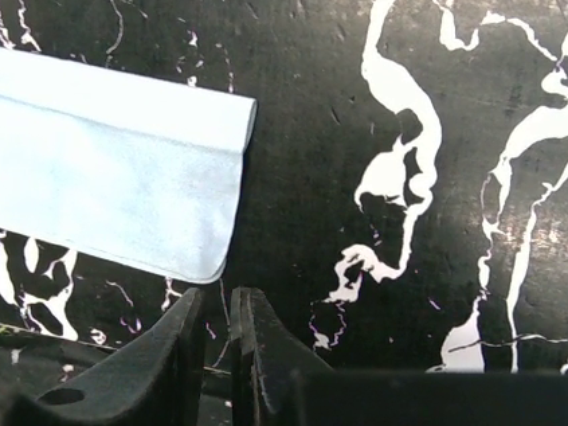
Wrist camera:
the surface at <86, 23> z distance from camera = 0.178 m
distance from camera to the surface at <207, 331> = 0.192 m
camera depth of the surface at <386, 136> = 0.164 m
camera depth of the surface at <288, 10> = 0.163 m
